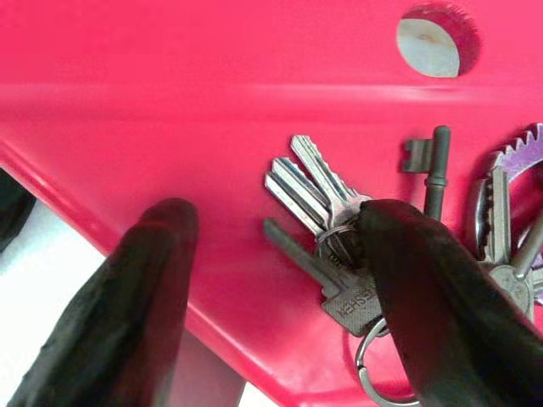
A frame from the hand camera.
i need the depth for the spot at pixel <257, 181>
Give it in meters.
around 0.111 meters
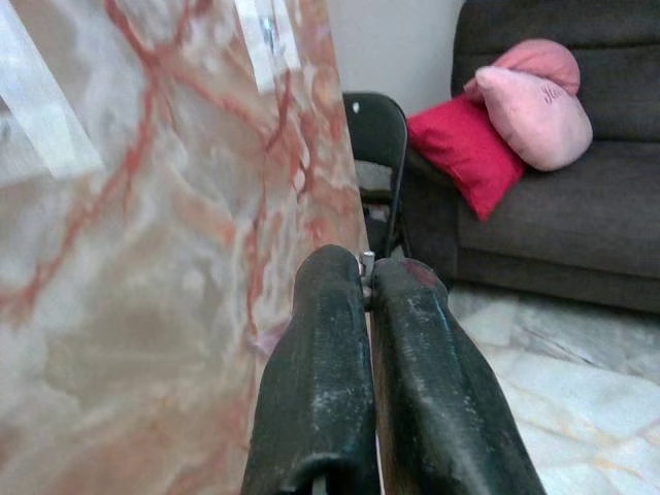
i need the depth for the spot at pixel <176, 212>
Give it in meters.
around 0.335 meters
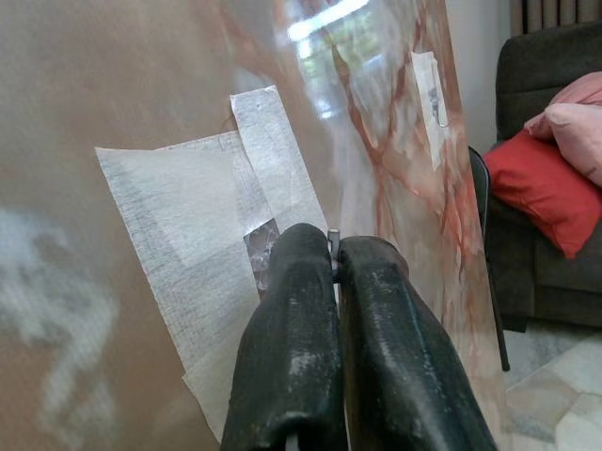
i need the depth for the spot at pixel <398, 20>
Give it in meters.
around 0.290 meters
